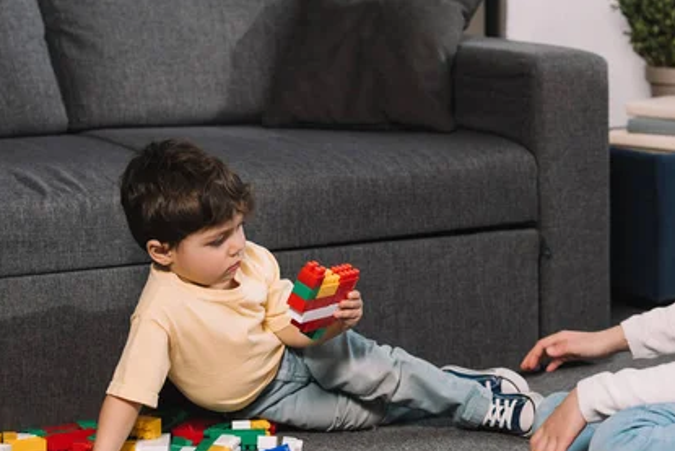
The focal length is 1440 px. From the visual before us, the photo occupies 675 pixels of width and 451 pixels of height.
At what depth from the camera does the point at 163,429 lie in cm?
258

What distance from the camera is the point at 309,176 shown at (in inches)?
108

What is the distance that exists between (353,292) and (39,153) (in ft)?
2.45

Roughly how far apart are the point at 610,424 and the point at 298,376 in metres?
0.67

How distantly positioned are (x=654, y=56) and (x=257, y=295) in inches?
83.3

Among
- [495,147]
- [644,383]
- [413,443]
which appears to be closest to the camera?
[644,383]

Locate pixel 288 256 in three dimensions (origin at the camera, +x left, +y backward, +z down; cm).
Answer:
(9, -271, 6)

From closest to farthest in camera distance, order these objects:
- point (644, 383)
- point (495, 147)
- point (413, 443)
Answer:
point (644, 383), point (413, 443), point (495, 147)

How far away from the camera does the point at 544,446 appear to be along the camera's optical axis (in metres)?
2.08

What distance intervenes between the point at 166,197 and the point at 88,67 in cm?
93

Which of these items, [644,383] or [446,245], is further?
[446,245]

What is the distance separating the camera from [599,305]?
310cm

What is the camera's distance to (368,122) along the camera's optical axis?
3.17 metres

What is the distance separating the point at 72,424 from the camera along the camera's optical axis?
2595 millimetres

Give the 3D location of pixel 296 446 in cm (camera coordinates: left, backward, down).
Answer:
(7, -245, 37)

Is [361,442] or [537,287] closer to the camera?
[361,442]

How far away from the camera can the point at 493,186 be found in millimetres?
2923

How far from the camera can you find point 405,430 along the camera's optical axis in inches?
102

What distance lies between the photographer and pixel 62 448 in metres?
2.48

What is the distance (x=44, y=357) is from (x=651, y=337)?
1045 millimetres

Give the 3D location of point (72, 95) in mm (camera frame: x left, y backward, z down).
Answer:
(579, -3178, -285)

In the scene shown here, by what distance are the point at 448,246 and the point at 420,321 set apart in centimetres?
16

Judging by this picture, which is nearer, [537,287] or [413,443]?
[413,443]
